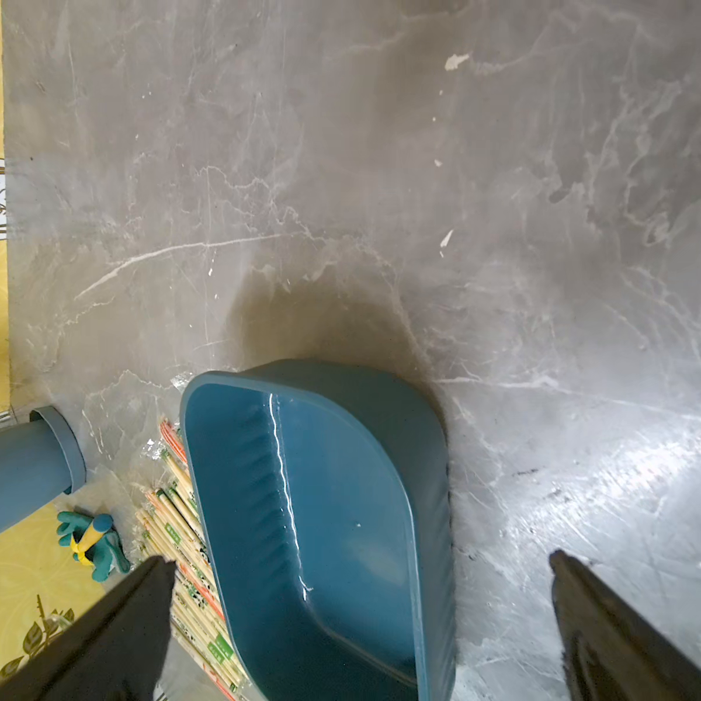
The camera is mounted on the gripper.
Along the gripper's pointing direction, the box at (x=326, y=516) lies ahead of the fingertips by 14.3 cm.
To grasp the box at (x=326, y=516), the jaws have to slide left.
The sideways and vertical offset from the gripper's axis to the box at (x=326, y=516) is 1.6 cm left and 13.9 cm down.
